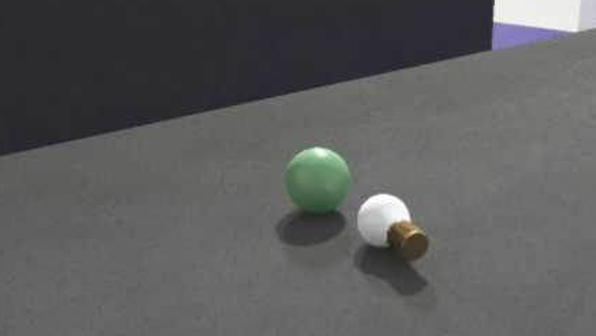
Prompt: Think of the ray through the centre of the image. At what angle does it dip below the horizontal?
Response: 20 deg.

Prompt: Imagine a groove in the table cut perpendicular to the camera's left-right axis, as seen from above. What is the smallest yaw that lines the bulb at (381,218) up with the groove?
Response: 20 deg.

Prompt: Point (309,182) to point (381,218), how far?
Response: 6.0 cm.

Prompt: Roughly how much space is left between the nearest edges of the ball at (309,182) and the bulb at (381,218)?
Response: 2.8 cm.

